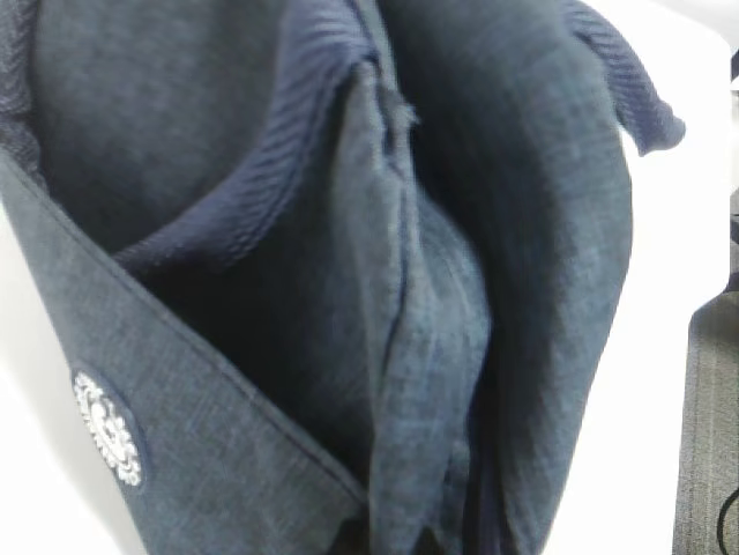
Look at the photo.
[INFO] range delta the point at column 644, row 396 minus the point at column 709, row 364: -881 mm
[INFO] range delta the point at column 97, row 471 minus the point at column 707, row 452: -855 mm
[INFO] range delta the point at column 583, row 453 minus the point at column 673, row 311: -55 mm
